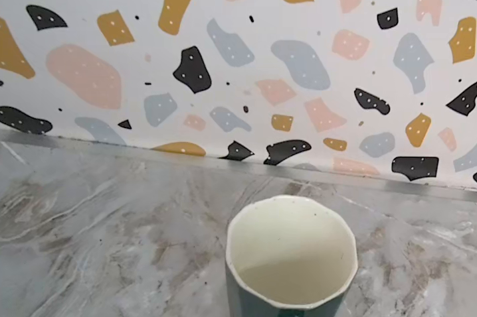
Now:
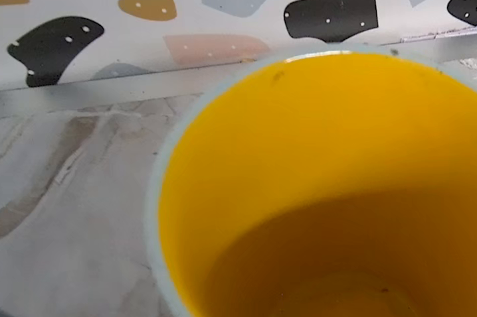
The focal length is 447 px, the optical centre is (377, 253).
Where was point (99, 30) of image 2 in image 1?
[309, 148]
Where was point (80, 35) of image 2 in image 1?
[299, 148]
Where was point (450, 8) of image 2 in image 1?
[474, 177]
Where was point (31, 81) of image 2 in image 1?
[266, 161]
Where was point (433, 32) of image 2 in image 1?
[463, 186]
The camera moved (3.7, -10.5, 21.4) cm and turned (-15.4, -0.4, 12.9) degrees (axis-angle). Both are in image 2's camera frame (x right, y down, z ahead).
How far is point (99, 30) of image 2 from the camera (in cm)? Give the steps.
In image 1: (309, 148)
Lens distortion: small, but non-square pixels can throw off triangulation
Depth ≈ 23.4 cm
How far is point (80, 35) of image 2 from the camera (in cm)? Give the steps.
In image 1: (299, 148)
Lens distortion: small, but non-square pixels can throw off triangulation
Depth ≈ 23.3 cm
